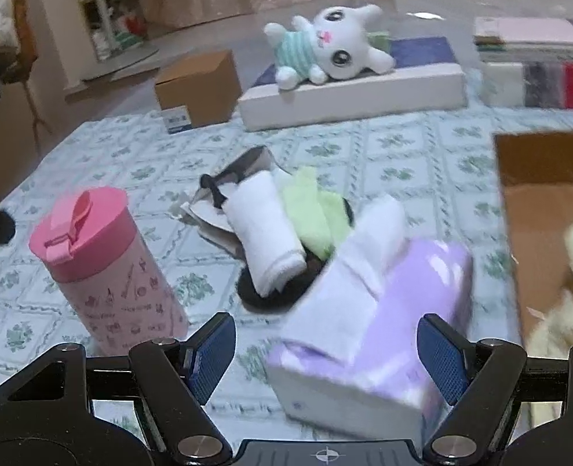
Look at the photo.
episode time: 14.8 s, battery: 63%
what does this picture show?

a robot gripper's view of a flower-patterned table with assorted objects and bits of fabric on it.

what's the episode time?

14.8 s

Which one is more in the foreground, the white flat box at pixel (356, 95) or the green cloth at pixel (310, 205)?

green cloth

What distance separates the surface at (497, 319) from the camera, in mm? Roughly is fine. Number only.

294

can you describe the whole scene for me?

a table with a light blue floral covering holds a pile of white, green and dark items in the middle, with a pink container on the left and a purple box-like object on the right. a small brown box and a plush toy on a white block sit further back. two black gripper fingers show at the bottom of the view.

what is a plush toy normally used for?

cuddling and playing

